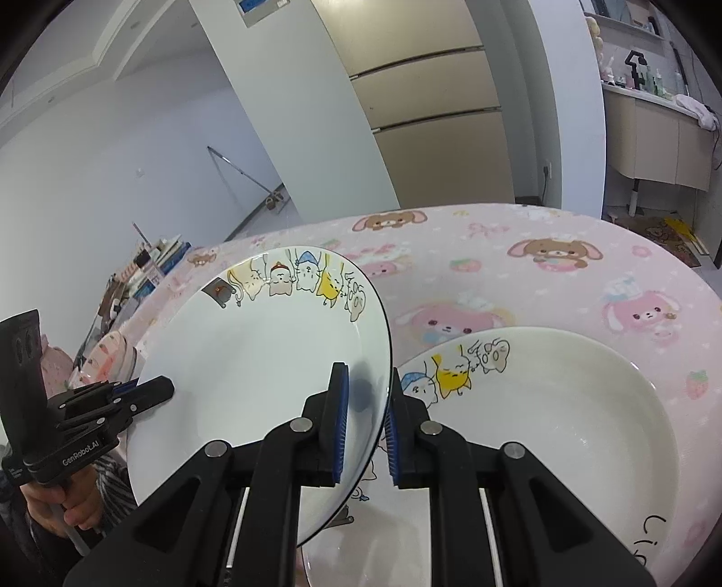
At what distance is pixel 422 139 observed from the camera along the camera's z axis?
0.920 metres

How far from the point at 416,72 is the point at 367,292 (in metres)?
1.013

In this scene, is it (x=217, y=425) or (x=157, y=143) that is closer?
(x=217, y=425)

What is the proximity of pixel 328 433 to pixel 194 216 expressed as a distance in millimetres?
3004

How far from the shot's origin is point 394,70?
737 mm

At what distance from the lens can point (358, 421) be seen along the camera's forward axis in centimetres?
11.2

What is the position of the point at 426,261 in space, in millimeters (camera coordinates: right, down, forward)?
(65, -39, 266)

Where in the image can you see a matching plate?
(563, 433)

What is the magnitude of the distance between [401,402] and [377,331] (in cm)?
4.2

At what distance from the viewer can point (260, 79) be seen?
1248mm

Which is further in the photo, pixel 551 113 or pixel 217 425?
pixel 551 113

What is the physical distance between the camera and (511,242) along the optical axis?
0.241 metres

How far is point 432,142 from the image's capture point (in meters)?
0.915

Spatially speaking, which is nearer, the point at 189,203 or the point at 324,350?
the point at 324,350

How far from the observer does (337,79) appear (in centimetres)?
120.0

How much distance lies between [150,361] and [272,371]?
11.1 cm

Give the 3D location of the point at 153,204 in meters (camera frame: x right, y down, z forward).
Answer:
(-1.934, -0.910, 1.949)

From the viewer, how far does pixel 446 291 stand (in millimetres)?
229
